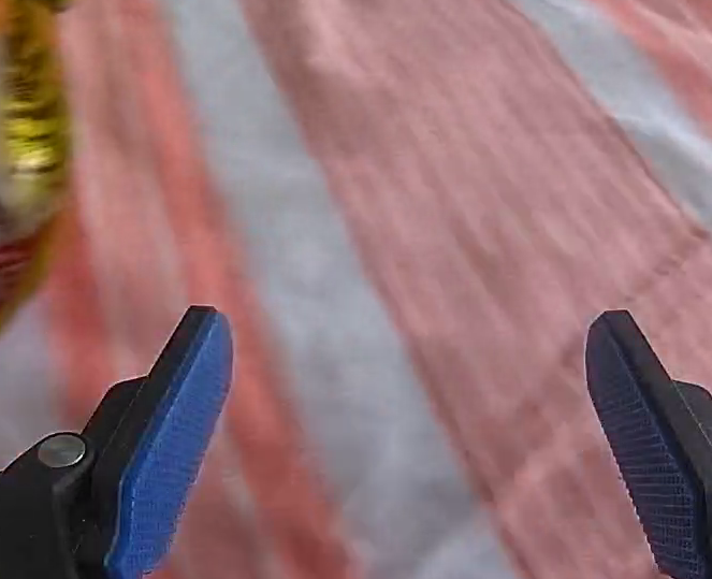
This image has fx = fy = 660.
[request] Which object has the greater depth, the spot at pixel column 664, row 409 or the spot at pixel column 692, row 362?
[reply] the spot at pixel column 692, row 362
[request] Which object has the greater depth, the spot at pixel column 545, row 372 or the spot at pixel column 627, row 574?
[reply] the spot at pixel column 545, row 372
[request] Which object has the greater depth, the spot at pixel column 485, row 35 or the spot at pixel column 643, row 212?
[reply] the spot at pixel column 485, row 35
